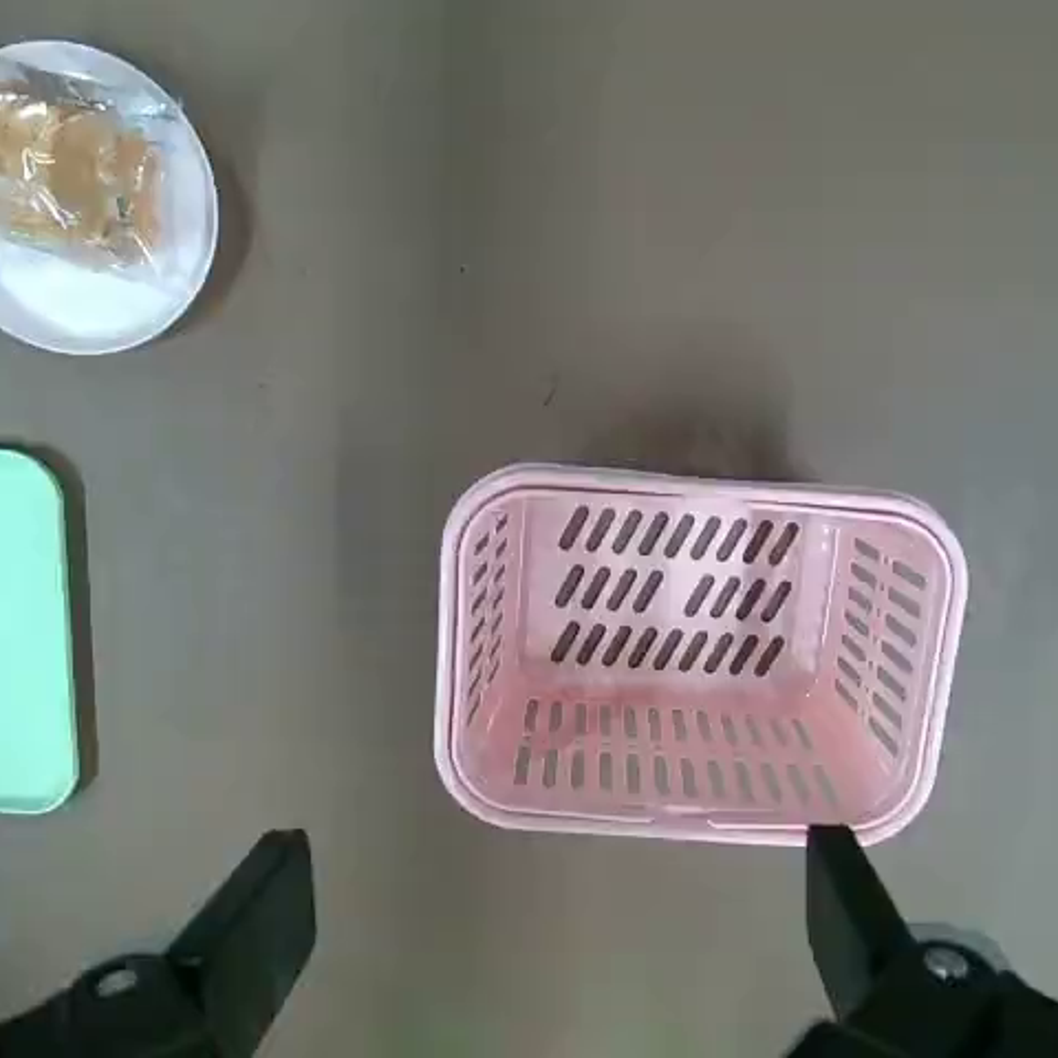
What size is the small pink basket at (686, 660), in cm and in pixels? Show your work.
Actual size ≈ 27.5 cm
Edge pixels: (440, 640), (948, 678)
Apparent size = √((948 − 440)² + (678 − 640)²) = 509 px
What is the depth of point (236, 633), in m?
0.604
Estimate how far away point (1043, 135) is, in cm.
54.3
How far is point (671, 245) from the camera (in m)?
0.555
